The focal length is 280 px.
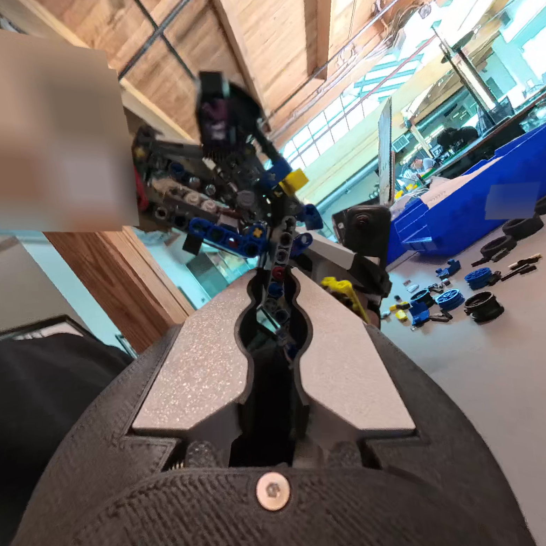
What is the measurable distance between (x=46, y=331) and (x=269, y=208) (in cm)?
86.2

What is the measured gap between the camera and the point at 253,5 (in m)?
3.330

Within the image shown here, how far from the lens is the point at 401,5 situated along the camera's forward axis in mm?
4757

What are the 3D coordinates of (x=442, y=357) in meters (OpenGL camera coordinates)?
(0.177, -0.091, -0.288)

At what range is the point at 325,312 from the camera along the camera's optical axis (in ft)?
0.322

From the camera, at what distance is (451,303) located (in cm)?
36.4

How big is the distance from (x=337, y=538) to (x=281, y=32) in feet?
16.374

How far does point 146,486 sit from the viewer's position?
0.154 feet

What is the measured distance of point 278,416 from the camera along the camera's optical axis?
33.0 cm

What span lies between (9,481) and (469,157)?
3.853 metres

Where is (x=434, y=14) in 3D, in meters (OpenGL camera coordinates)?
(2.292, 3.619, -4.319)

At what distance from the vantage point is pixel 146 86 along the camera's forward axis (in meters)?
3.243

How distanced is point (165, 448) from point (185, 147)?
115mm

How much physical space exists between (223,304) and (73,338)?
1.255 feet

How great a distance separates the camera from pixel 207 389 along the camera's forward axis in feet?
0.229

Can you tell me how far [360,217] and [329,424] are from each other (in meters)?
0.266

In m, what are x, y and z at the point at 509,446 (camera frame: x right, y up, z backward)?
(0.145, -0.107, -0.165)

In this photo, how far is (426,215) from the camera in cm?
54.2
